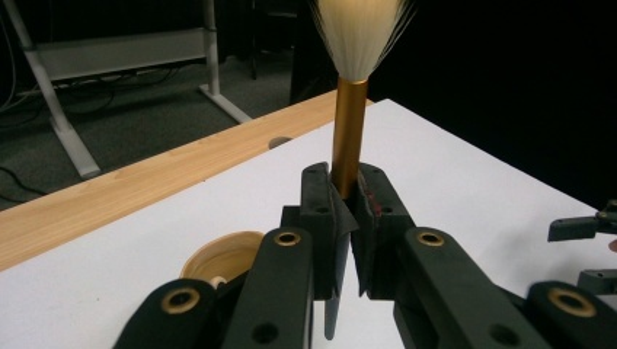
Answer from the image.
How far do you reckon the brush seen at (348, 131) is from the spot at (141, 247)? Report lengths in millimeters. 287mm
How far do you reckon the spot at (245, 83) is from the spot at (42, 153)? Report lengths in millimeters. 1119mm
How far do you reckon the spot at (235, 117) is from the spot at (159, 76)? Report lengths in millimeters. 661mm
